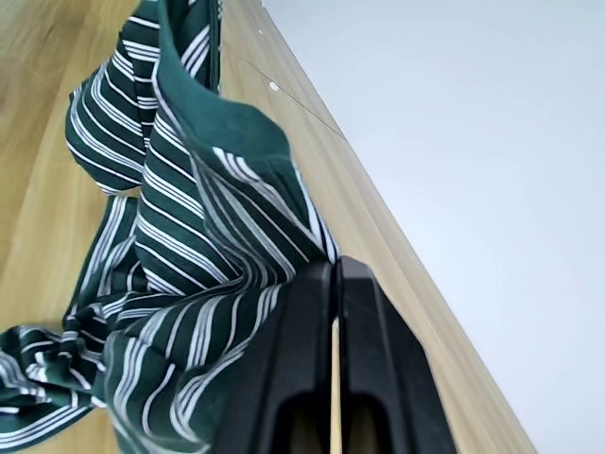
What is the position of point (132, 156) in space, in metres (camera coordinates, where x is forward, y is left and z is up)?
(0.194, 0.118, 0.059)

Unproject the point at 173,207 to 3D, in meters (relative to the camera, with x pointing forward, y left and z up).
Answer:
(0.146, 0.068, 0.018)

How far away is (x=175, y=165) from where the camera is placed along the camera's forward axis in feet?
0.449

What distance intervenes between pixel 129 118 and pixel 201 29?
9.6cm

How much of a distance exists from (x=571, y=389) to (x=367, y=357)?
68.6 centimetres

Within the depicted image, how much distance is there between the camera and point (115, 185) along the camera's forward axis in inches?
8.49

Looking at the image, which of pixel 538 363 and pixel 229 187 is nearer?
pixel 229 187

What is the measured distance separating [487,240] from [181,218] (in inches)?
25.04

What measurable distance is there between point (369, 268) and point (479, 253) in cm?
63.8

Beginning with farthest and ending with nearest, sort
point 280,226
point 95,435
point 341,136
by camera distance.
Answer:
point 341,136 > point 95,435 > point 280,226

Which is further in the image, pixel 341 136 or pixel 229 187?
pixel 341 136

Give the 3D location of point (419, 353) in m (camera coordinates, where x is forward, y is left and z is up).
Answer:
(0.062, -0.024, -0.024)

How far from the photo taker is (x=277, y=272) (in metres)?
0.112

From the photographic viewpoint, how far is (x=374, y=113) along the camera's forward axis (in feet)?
2.391

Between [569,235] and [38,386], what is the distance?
724 mm

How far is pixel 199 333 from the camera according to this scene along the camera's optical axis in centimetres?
11.2

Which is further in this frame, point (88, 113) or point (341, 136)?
point (341, 136)

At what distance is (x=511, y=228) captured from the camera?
57.0 centimetres

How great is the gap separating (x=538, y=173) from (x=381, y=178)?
31.8 cm

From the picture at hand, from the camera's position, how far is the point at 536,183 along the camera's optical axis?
20.72 inches

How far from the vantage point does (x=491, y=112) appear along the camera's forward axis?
0.556 meters

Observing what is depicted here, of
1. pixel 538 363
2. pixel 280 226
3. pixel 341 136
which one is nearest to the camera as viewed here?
pixel 280 226

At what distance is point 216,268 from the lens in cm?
15.1
